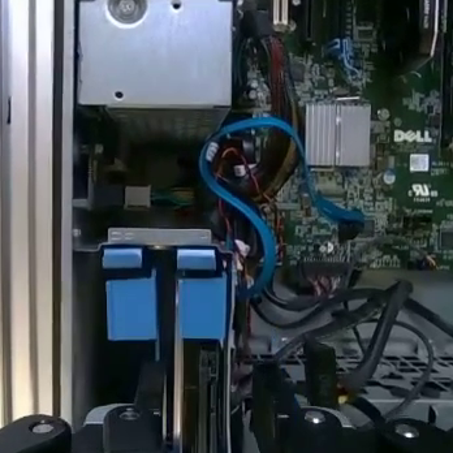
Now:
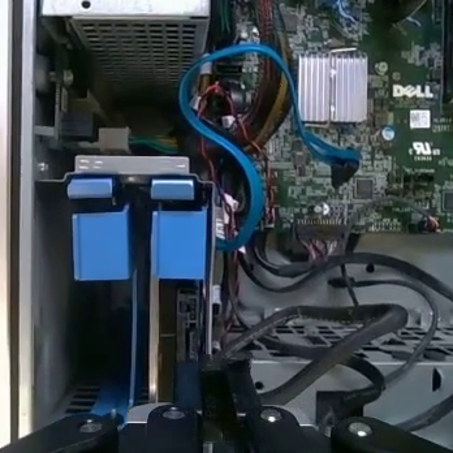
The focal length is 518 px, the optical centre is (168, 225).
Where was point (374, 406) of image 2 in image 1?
hidden
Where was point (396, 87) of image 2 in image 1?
[397, 133]
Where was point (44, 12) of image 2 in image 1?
[81, 101]
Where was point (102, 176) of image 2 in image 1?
[132, 246]
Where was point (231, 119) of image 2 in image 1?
[243, 169]
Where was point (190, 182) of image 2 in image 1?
[212, 253]
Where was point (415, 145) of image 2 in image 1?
[415, 187]
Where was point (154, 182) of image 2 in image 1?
[179, 253]
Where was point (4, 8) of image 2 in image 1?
[25, 53]
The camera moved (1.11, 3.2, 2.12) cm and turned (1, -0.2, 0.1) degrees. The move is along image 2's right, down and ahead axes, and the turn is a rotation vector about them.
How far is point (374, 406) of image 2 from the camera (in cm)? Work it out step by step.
Same point in image 1: hidden, so can't triangulate
Depth by eye ≈ 25.8 cm
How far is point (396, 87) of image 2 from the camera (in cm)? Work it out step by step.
Same point in image 1: (397, 133)
Lens distortion: small
With the camera's turn undone = (397, 133) rotated by (-1, 0.2, -0.1) degrees = (398, 142)
Parallax in y = 142 − 87 = 55 px
Pixels from centre = 142 − 225 = -83 px
Depth = (focal length × move down − pixels from centre × move ahead) / parallax = (518 × 3.2 − (-83) × 2.12) / 55 = (1657.6 − (-175.96)) / 55 = 1833.56 / 55 = 33.3 cm
